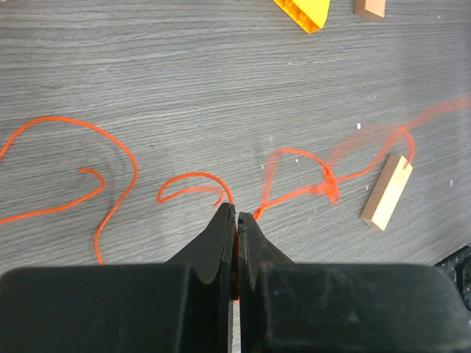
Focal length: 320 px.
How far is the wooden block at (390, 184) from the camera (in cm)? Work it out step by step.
Actual size ≈ 7.7 cm
Edge pixels: (371, 225), (403, 157)
Apparent size = √((403 - 371)² + (225 - 157)²) = 75 px
Depth = focal length × actual size / apparent size = 320 × 7.7 / 75 = 32.9 cm
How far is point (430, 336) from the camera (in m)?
0.030
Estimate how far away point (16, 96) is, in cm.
16.7
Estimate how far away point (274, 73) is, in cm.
24.7
